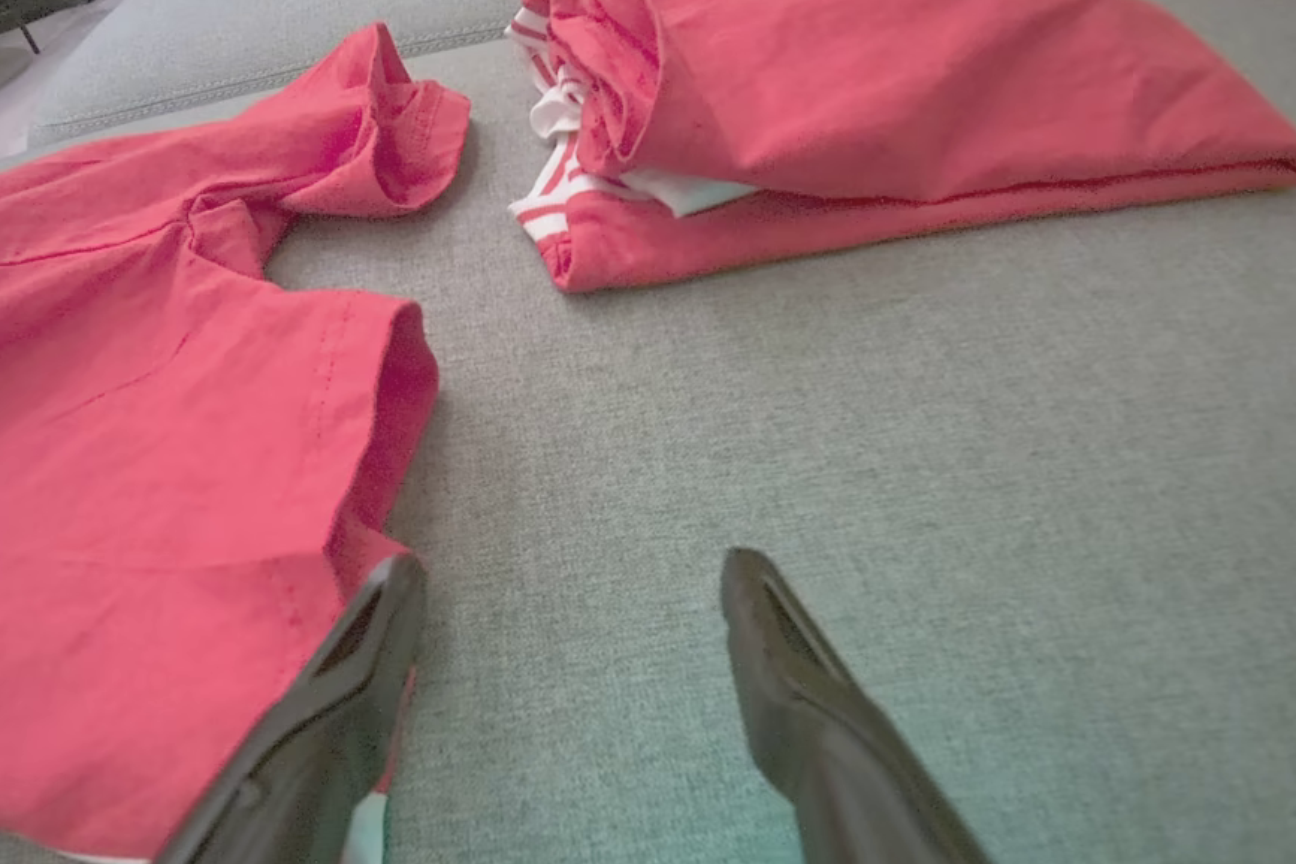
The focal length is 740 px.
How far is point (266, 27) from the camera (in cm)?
55.6
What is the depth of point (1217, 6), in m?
0.310
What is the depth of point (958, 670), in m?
0.141
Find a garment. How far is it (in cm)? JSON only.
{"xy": [854, 103], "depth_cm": 18.9}
